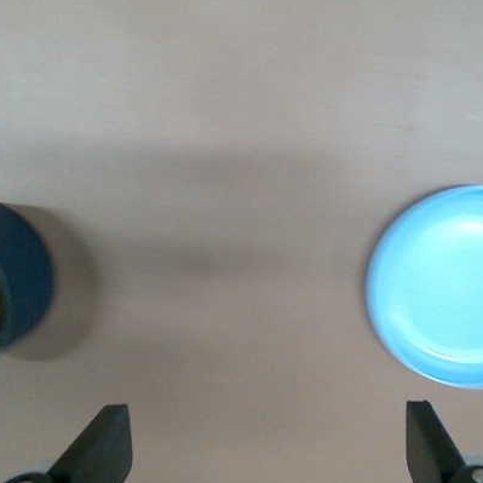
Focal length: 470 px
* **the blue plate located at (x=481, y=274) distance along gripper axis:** 28.3 centimetres.
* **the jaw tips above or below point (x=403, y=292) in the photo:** Below.
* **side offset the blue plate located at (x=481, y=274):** Right: 18.7 centimetres.
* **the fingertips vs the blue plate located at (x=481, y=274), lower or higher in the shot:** Lower.
